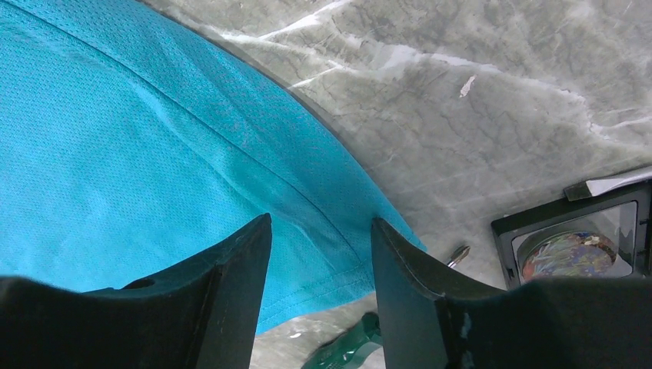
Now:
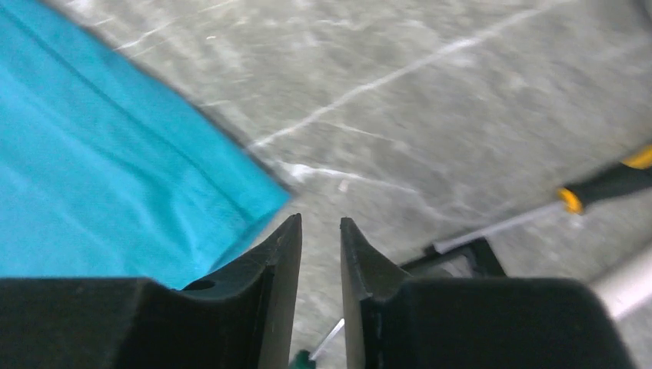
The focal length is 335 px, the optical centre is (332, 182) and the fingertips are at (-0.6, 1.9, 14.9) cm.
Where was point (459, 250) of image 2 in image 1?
[625, 190]
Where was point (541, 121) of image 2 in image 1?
out of view
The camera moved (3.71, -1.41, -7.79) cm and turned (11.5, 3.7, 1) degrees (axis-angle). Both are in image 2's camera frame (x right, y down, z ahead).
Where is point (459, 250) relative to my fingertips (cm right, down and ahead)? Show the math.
Same point in image 1: (625, 190)
Lens distortion: small
Corrected for the turn = (625, 190) rotated by (-11.5, -3.7, -1) degrees = (596, 251)
Shift in x = 596 - 459 = 137 px
Pixels from centre = 596 - 332 = 264 px
Depth = (focal length × move right - pixels from centre × move ahead) / shift = (335 × 3.71 - 264 × (-7.79)) / 137 = (1242.85 - (-2056.56)) / 137 = 3299.41 / 137 = 24.1 cm
Right of the camera = (x - centre x) × depth / focal length = (459 - 332) × 24.1 / 335 = 9.1 cm
Down from the camera = (y - centre y) × depth / focal length = (250 - 182) × 24.1 / 335 = 4.9 cm
From the fingertips = (right, down, depth) - fingertips = (9.1, 4.9, 24.1) - (-0.6, 1.9, 14.9) = (9.7, 3.0, 9.2) cm
Would the fingertips close on that exact spot? no
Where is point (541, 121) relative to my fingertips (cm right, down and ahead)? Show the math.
Same point in image 1: out of view, so can't triangulate
Depth ≈ 21.1 cm
Right of the camera ≈ 13.4 cm
Down from the camera ≈ -3.9 cm
From the fingertips = (right, down, depth) - fingertips = (13.4, -3.9, 21.1) - (-0.6, 1.9, 14.9) = (14.0, -5.8, 6.2) cm
Would the fingertips close on that exact spot? no
